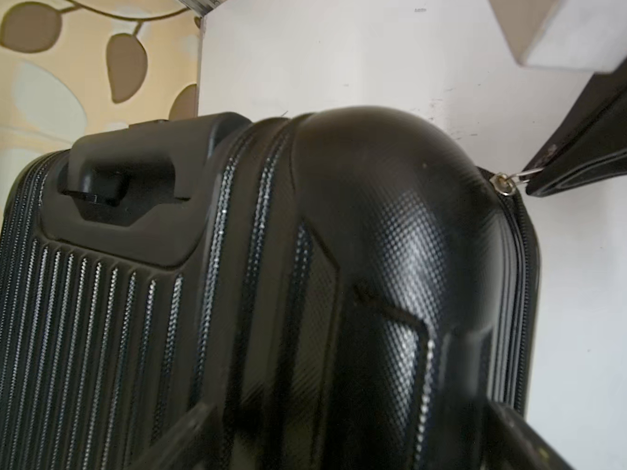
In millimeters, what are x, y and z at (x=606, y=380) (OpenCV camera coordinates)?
(206, 96, 194)

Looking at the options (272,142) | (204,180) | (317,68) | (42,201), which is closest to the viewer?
(272,142)

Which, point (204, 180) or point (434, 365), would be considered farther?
point (204, 180)

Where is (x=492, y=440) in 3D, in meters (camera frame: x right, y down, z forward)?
(0.052, 0.056, 0.083)

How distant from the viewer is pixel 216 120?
0.493 feet

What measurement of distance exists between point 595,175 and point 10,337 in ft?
1.162

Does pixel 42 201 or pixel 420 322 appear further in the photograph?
pixel 42 201

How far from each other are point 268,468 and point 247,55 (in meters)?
0.515

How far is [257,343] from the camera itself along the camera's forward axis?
0.099 metres

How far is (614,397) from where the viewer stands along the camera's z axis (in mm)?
190

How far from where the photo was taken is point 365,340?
78mm

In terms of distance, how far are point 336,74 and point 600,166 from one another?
0.996ft

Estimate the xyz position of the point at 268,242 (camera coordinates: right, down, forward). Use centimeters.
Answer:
(-1.4, 0.2, 10.4)

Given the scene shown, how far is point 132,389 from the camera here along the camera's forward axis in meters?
0.144

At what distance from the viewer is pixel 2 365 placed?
226 millimetres

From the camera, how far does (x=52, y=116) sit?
1.438 feet

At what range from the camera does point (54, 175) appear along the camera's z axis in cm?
23.4

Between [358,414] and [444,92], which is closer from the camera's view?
[358,414]

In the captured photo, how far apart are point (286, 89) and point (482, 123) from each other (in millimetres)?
261

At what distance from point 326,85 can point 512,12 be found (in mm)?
335

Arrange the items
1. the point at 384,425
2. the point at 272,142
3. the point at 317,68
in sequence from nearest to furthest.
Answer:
the point at 384,425 → the point at 272,142 → the point at 317,68

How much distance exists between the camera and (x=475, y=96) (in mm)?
273

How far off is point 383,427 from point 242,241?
0.068 m
